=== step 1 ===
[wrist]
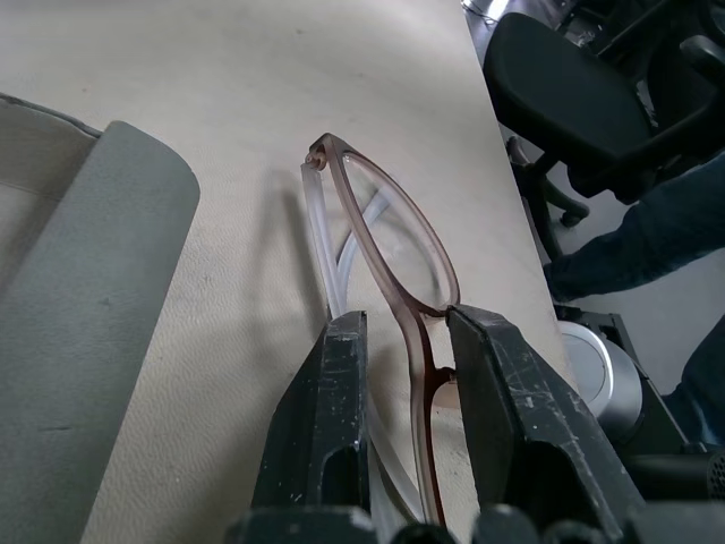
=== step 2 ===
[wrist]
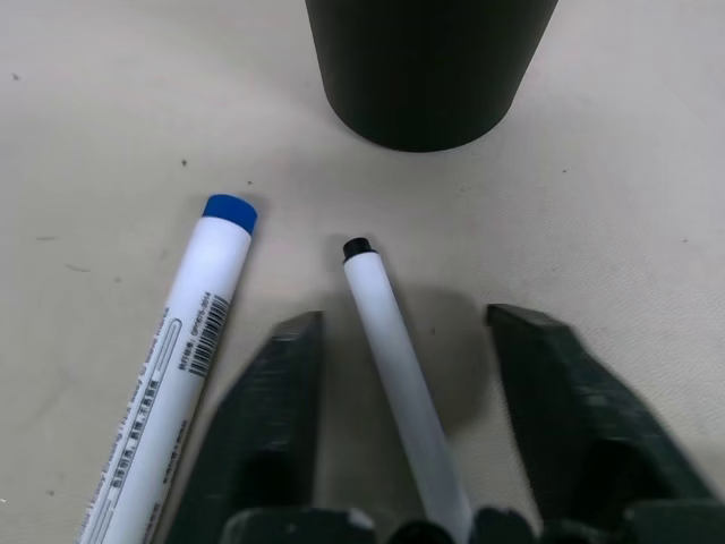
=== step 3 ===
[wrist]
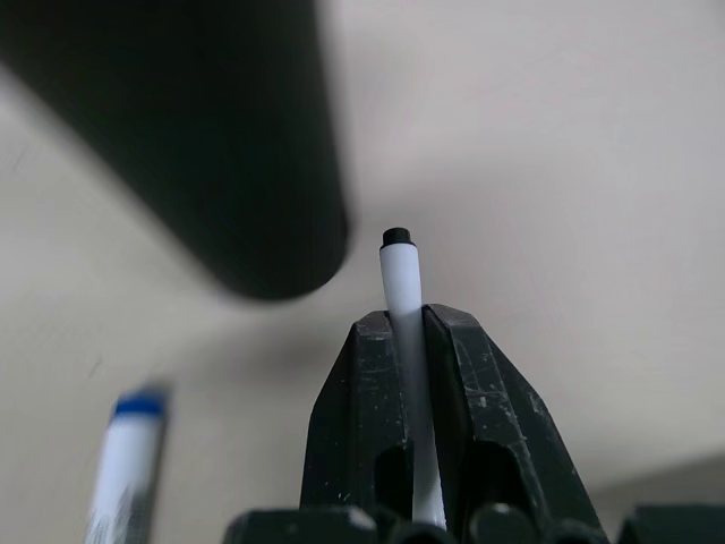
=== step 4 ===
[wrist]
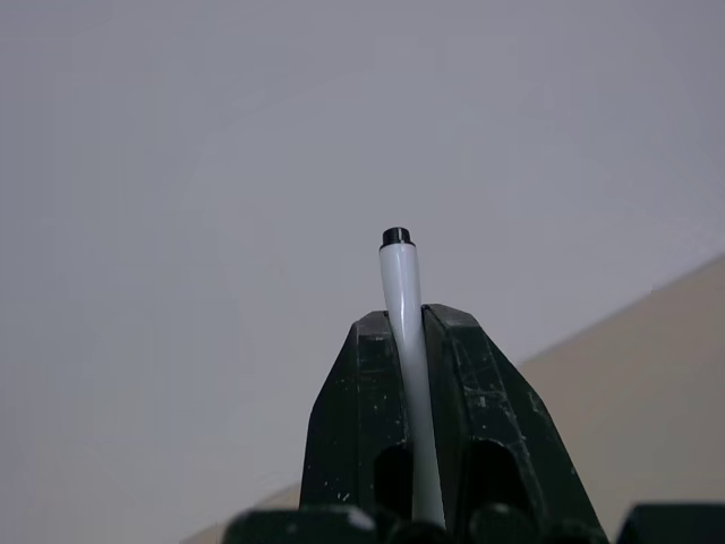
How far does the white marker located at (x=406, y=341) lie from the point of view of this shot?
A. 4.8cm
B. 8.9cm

B

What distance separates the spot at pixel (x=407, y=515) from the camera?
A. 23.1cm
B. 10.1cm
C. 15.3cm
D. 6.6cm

D

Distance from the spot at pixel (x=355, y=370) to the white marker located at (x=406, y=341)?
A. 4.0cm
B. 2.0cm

B

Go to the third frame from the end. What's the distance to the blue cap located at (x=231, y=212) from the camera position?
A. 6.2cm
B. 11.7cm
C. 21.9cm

B

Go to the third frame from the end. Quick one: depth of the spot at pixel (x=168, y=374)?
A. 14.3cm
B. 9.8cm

B

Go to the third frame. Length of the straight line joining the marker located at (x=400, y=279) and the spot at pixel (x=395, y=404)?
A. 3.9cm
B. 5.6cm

A

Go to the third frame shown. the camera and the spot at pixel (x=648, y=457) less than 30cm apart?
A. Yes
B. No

A

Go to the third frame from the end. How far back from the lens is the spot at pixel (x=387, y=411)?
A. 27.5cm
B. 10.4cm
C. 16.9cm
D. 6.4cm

B

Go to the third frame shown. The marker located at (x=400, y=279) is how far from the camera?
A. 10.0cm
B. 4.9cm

A

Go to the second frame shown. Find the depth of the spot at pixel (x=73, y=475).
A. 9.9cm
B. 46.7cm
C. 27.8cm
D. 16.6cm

A

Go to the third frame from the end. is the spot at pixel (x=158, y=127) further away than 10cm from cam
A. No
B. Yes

B

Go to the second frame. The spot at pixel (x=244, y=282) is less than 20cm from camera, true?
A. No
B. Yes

B

